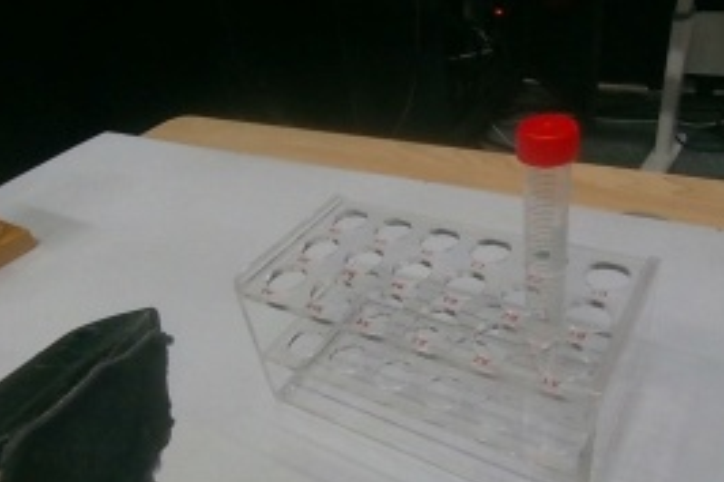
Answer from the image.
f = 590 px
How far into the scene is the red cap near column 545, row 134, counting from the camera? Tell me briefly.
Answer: I'd say 0.196 m.
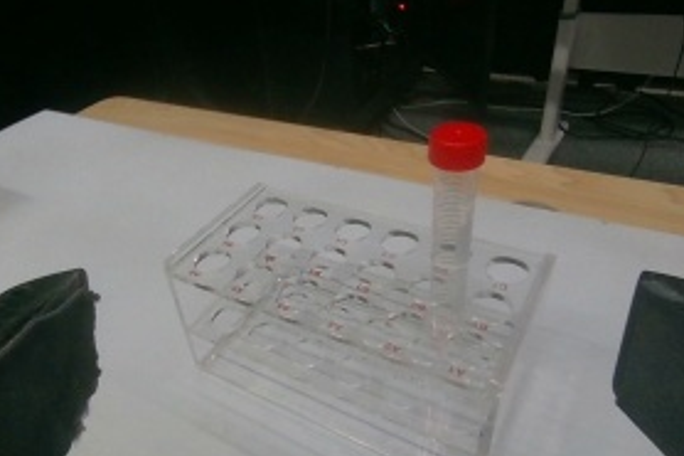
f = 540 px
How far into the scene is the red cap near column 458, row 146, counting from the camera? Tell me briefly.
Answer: I'd say 0.192 m.
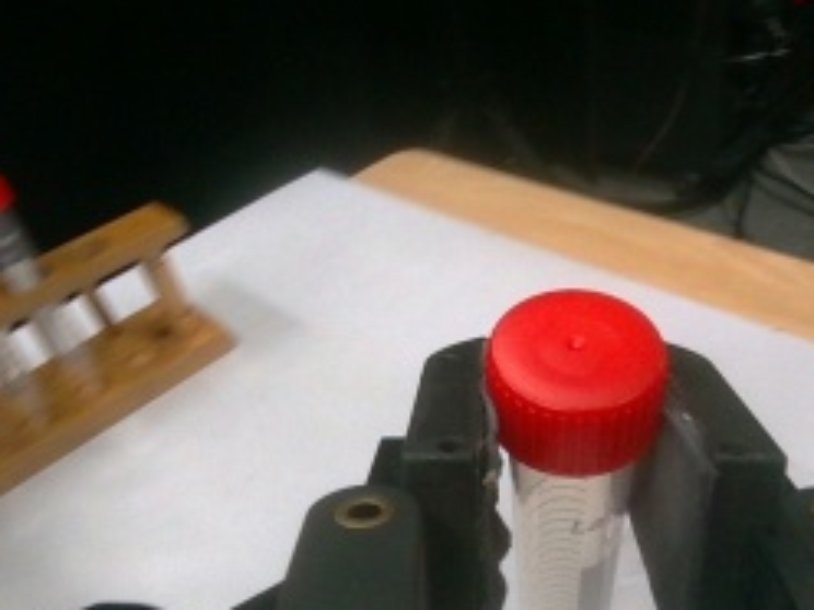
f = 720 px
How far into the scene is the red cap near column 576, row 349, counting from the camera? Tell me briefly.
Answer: I'd say 0.072 m.
